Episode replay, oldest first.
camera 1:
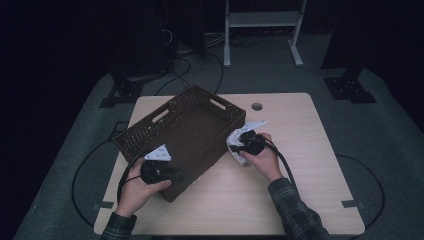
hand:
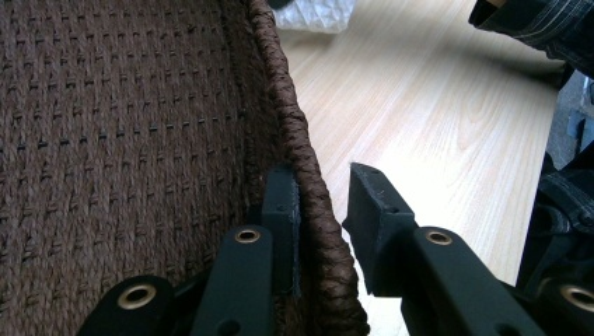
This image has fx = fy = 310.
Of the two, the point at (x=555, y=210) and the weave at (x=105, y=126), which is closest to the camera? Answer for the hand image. The weave at (x=105, y=126).
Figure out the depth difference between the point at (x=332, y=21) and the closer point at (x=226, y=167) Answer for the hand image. About 4.1 cm.
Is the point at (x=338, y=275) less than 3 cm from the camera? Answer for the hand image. No.
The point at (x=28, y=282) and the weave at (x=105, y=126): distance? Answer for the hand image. About 10.0 cm.
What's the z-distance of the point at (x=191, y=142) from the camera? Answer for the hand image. About 20.8 cm.
